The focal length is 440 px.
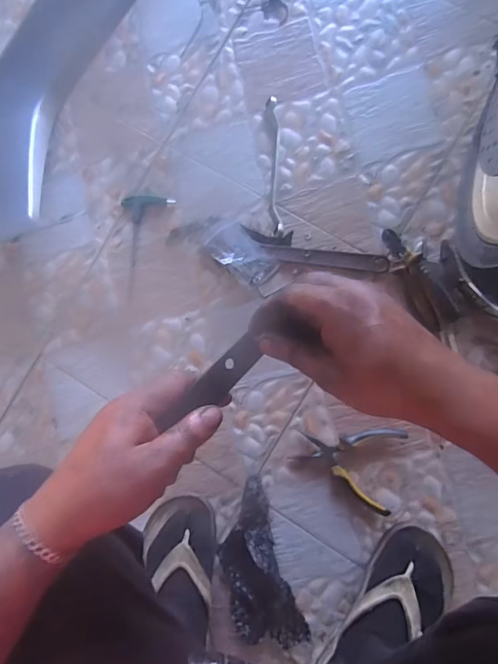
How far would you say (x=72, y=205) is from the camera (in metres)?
0.72

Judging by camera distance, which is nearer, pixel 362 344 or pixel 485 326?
pixel 362 344

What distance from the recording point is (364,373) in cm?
27.0

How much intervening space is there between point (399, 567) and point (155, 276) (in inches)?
21.85

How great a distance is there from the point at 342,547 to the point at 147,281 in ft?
1.65

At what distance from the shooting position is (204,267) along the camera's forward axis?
0.68 metres

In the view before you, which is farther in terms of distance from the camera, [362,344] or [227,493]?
[227,493]

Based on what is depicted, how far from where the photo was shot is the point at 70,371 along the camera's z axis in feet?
2.37

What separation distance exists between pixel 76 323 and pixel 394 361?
587 millimetres

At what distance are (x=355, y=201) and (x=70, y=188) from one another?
1.539 ft

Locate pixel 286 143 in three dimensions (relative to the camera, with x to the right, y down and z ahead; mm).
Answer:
(58, -298, 686)

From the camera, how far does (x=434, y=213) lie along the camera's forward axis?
660mm

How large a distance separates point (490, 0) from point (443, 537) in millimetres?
803

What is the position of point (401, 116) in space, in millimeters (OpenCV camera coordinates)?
(234, -331, 668)

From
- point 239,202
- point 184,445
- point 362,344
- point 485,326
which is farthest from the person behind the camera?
point 239,202

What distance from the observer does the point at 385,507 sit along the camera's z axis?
0.65 meters

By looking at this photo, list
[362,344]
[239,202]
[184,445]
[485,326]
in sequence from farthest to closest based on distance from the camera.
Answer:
[239,202], [485,326], [184,445], [362,344]

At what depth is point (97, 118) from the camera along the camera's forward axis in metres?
0.73

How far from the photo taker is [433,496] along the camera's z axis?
64.1cm

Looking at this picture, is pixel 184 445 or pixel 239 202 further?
pixel 239 202

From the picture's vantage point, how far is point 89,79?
2.413ft

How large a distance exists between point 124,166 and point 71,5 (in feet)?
1.00

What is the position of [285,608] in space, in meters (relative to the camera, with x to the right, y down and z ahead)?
(0.052, 0.392, 0.638)
